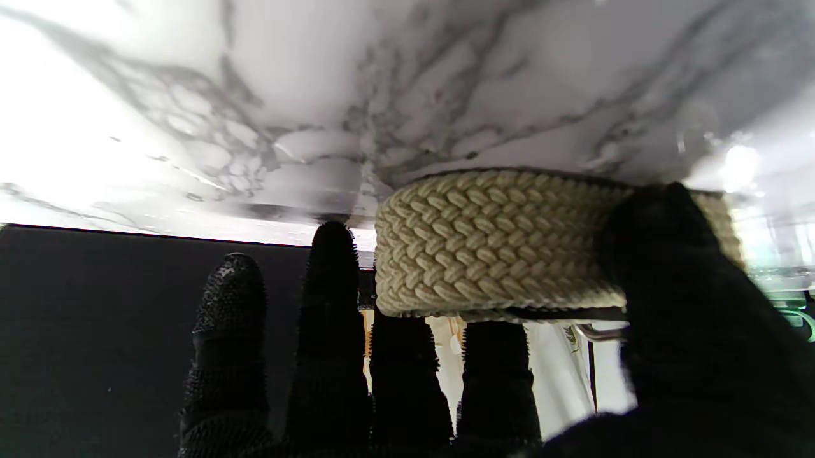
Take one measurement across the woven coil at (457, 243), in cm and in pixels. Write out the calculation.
True size ≈ 5.1 cm
Edge pixels: (377, 241), (593, 248)
Size in the image = √((593 − 377)² + (248 − 241)²) = 216 px
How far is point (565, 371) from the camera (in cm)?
125.6
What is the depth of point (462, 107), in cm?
6.1
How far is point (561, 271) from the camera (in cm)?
7.5
